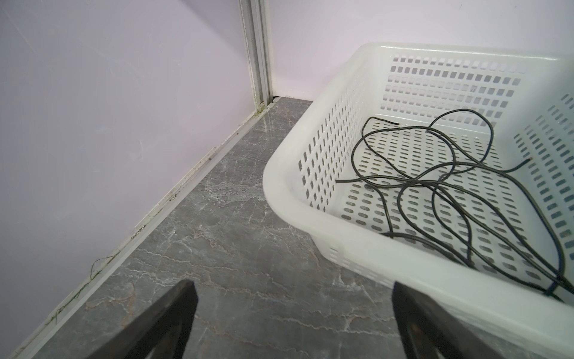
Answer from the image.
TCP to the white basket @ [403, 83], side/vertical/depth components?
17.7 cm right, then 6.9 cm up, then 27.3 cm forward
